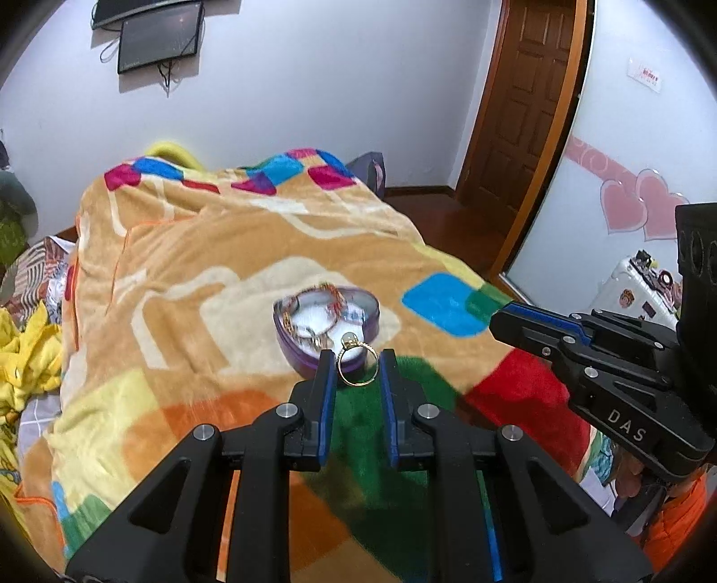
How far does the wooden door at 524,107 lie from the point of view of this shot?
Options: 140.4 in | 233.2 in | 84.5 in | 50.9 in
50.9 in
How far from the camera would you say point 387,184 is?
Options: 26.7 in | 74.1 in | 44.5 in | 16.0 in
74.1 in
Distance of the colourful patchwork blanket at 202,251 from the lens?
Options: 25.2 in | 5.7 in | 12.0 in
12.0 in
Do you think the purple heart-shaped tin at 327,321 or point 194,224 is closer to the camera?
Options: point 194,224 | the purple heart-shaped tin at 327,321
the purple heart-shaped tin at 327,321
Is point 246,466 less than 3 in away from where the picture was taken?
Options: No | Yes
Yes
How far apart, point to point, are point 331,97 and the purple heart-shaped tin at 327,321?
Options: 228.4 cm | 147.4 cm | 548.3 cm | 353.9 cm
147.4 cm
